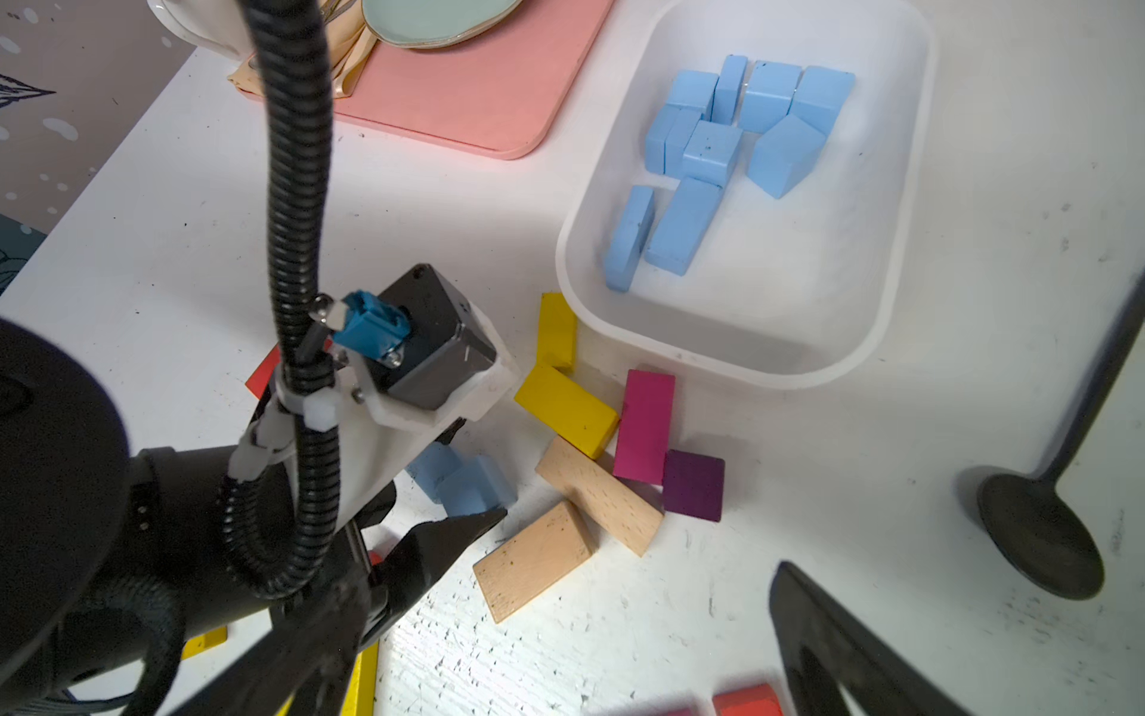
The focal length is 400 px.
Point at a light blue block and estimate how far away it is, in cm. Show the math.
Pixel: (681, 227)
Opposite edges: (662, 268), (705, 182)
Size in the image = √((705 - 662)² + (268 - 182)²) = 96 px
Actual size ≈ 6.4 cm
Depth = focal length × actual size / size in the image = 400 × 6.4 / 96 = 26.7 cm
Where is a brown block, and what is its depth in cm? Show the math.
Pixel: (598, 493)
Opposite edges: (545, 453), (653, 536)
Size in the image = √((653 - 545)² + (536 - 453)²) = 136 px
Actual size ≈ 7.3 cm
Depth = focal length × actual size / size in the image = 400 × 7.3 / 136 = 21.5 cm
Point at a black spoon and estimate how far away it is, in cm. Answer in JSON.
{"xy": [1039, 535], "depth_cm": 18.4}
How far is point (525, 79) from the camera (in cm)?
36.0
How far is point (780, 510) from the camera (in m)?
0.221
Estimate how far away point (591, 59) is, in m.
0.355
